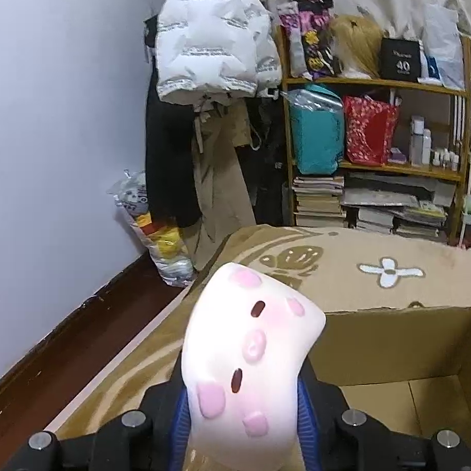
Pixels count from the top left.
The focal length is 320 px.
<question>Is the open cardboard box at x=427, y=352 a place that the white-and-pink plush at x=252, y=368 reaches by moving closer to the camera or farther from the camera?</question>
<answer>Farther</answer>
<question>Toward the open cardboard box at x=427, y=352: must the white-and-pink plush at x=252, y=368 shift left or right in the frame?</question>
<answer>Right</answer>
<question>is the white-and-pink plush at x=252, y=368 more than 5 centimetres across
Answer yes or no.</question>
<answer>No</answer>
